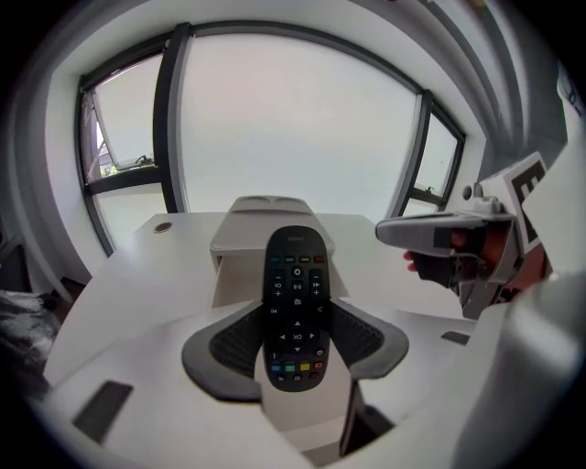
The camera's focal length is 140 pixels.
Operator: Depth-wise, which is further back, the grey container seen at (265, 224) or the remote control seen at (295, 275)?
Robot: The grey container
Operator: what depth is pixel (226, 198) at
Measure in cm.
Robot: 77.8cm
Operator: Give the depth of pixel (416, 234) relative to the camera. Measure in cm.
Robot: 10.2cm
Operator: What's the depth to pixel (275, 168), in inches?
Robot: 29.6in
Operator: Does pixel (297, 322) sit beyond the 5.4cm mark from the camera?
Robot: Yep
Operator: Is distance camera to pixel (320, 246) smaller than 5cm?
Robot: Nope
